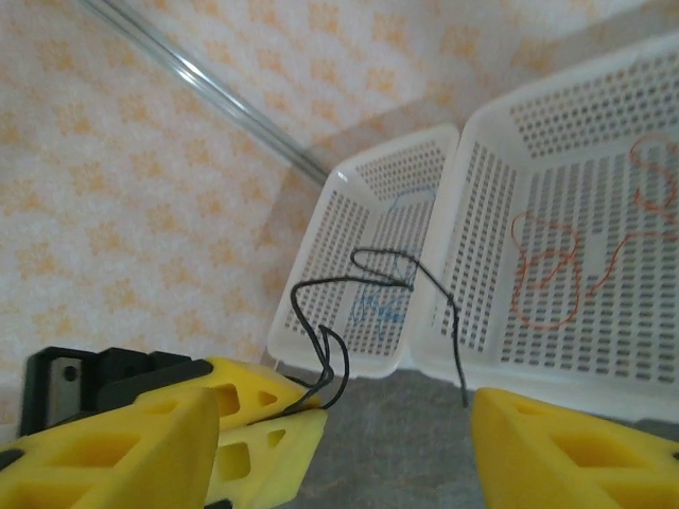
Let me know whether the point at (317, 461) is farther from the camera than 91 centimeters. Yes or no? no
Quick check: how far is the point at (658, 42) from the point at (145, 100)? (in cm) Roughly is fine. roughly 71 centimeters
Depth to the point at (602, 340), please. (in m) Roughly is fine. roughly 0.40 meters
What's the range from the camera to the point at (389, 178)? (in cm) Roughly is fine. roughly 68 centimeters
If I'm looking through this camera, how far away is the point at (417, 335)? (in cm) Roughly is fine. roughly 42 centimeters
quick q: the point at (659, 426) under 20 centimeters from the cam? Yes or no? no
